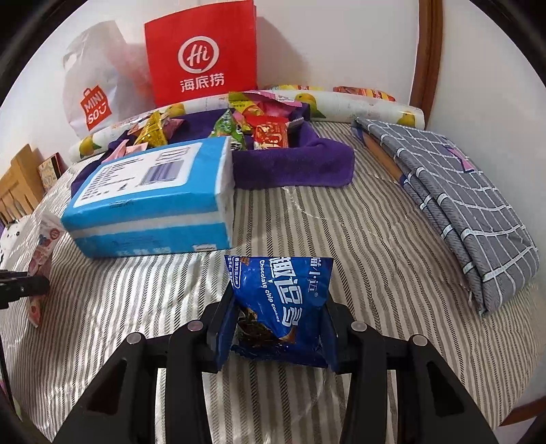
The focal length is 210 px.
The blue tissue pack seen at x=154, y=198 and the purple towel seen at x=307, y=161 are 14 cm apart.
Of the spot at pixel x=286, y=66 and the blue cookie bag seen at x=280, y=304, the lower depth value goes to the blue cookie bag seen at x=280, y=304.
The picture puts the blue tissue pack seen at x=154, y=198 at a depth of 11 cm.
